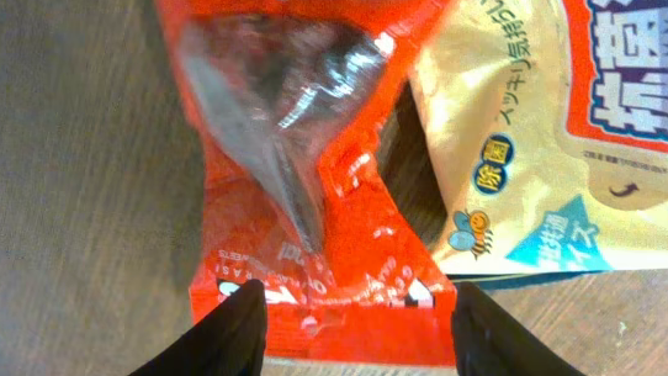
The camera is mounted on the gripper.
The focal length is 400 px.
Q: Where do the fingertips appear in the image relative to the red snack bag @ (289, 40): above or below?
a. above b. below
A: b
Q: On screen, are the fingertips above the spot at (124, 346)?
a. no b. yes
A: b
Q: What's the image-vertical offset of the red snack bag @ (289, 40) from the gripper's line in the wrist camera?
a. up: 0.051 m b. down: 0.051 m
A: a
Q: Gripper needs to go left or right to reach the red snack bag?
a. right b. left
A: b
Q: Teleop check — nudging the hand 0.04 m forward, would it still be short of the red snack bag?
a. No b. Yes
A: b
